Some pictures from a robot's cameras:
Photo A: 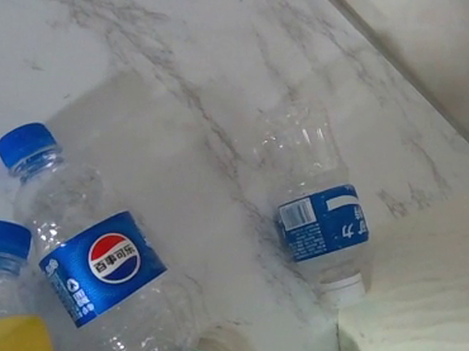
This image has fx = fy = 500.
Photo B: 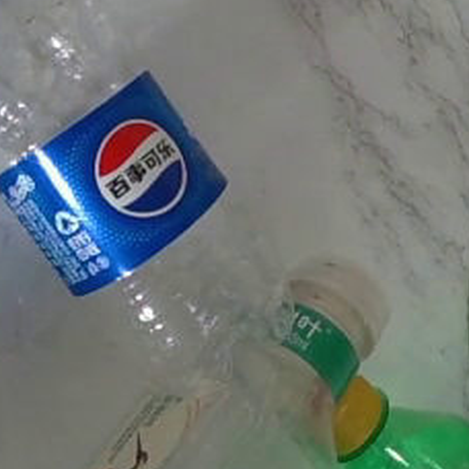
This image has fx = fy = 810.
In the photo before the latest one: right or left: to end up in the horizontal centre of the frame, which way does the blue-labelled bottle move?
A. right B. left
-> B. left
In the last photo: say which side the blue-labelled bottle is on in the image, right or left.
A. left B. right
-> A. left
